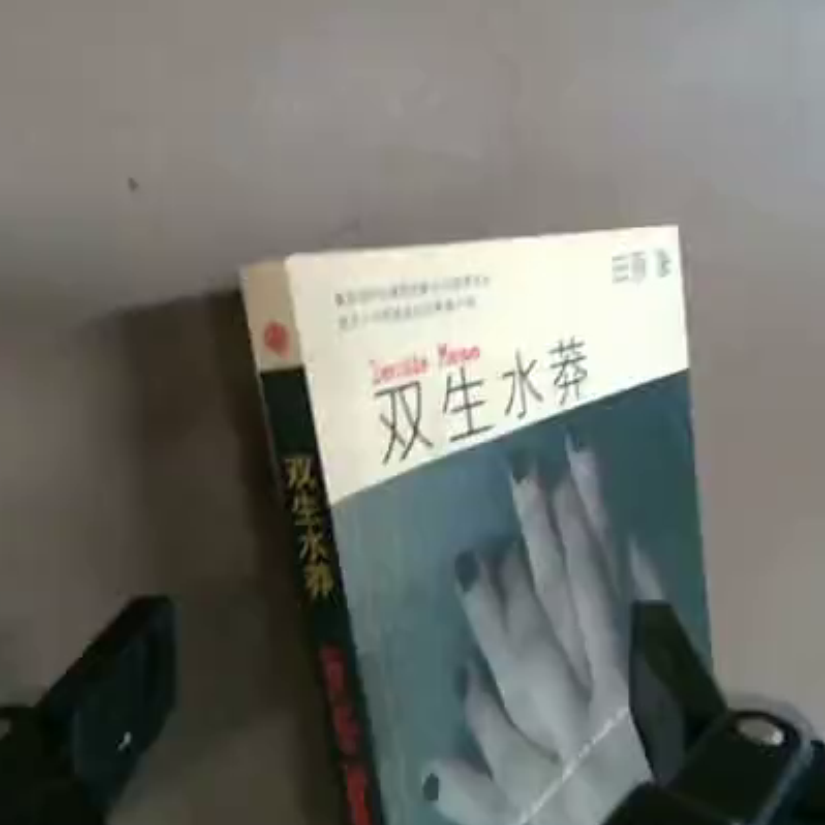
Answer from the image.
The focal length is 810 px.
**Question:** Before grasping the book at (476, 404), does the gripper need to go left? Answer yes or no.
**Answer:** No.

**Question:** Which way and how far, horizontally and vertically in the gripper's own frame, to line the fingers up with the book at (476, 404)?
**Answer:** Right: 14 mm; up: 33 mm.

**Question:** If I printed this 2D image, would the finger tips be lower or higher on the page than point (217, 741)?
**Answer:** Higher.

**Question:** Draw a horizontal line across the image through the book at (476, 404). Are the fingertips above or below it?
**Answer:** Below.

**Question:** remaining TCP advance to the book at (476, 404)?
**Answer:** 47 mm.

